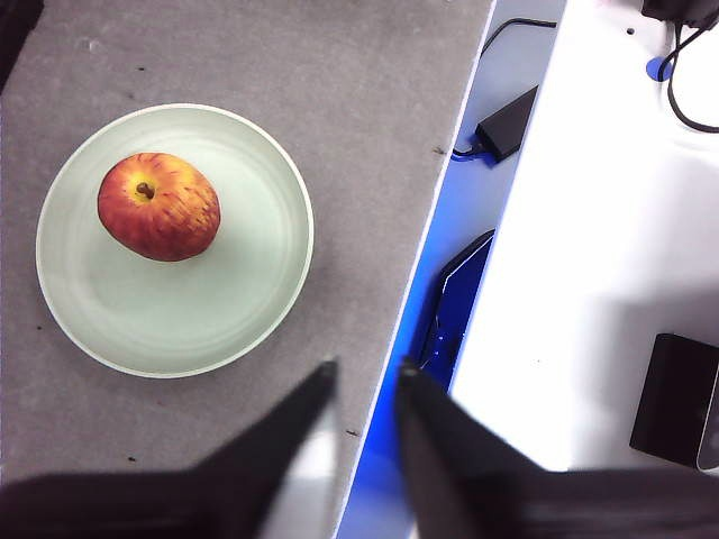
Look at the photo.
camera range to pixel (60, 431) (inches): 15
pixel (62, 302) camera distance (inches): 14
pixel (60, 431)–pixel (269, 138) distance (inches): 10
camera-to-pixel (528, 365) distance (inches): 14
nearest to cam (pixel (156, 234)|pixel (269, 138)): pixel (156, 234)
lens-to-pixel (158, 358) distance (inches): 14
